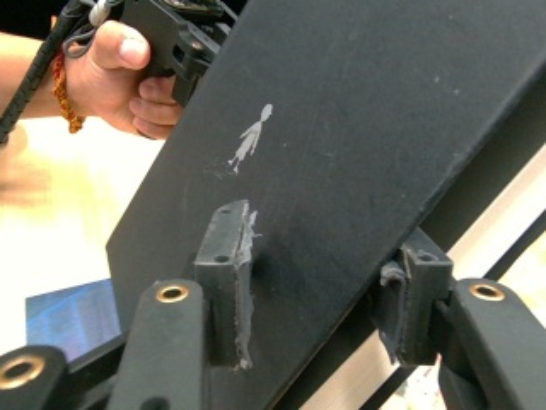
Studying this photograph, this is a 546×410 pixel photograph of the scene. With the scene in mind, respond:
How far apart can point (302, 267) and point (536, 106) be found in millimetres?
80

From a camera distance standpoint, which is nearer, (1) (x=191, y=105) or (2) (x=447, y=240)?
(2) (x=447, y=240)

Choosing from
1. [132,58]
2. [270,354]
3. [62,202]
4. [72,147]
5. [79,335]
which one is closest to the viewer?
[270,354]

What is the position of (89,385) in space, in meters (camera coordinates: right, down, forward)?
(-0.031, 0.031, 0.063)

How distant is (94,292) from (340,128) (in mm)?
175

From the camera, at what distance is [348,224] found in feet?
0.29

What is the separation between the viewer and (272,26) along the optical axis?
0.482ft

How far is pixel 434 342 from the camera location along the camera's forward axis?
7.4cm

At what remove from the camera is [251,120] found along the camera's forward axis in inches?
5.86

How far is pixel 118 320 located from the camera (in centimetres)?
19.2

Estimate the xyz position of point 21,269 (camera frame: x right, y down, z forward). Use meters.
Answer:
(-0.193, 0.049, 0.283)

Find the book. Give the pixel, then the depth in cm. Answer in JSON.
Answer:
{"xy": [357, 128], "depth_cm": 9.2}

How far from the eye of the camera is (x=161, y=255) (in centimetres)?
17.3

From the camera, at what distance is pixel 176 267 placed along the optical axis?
16.3 cm

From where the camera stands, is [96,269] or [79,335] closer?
[79,335]

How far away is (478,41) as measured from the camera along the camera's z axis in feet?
0.31

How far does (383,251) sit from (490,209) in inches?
1.91

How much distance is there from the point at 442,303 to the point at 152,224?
146 mm
